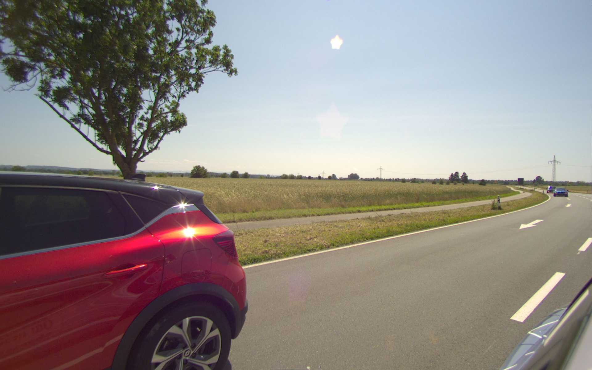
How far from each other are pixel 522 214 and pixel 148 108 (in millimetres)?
20101

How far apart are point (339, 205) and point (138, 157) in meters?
13.1

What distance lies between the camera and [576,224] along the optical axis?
1271 centimetres

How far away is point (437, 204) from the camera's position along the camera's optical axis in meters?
26.1

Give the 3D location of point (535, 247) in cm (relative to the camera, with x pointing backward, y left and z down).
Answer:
(-767, -611, 158)

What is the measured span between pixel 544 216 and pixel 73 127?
22231 mm

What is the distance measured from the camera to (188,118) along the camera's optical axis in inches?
540

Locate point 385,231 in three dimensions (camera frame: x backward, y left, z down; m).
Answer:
(-9.77, -3.00, 1.54)

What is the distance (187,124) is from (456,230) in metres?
11.8

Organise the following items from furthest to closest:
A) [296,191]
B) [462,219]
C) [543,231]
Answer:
1. [296,191]
2. [462,219]
3. [543,231]

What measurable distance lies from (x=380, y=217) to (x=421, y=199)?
51.0ft

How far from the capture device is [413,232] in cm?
1014

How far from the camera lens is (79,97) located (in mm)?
11188

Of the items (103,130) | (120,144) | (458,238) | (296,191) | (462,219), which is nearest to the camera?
(458,238)

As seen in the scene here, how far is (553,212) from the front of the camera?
18.5m

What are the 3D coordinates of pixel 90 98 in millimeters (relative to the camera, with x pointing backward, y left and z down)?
(-11245, 7399, -2930)

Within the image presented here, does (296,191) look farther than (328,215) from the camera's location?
Yes

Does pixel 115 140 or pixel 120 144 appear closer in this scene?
pixel 115 140

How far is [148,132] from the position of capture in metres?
12.3

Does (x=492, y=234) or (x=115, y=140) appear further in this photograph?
(x=115, y=140)

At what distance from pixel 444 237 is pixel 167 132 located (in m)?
11.2

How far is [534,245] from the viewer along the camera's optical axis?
794cm

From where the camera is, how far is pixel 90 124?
12266mm
